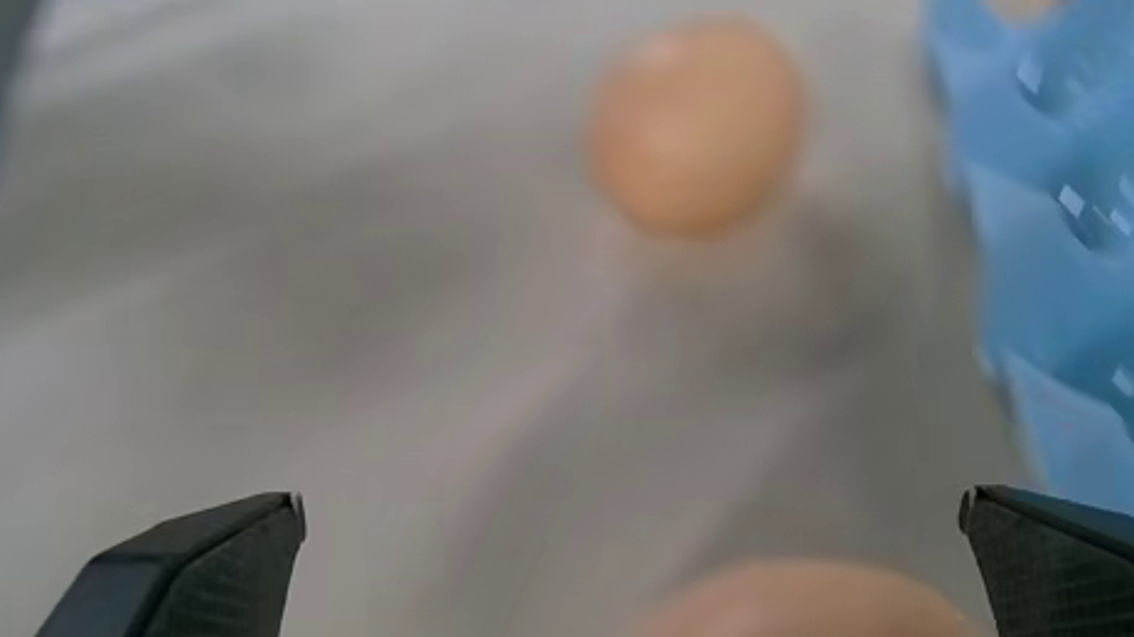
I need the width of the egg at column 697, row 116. 44mm
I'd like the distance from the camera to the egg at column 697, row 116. 187mm
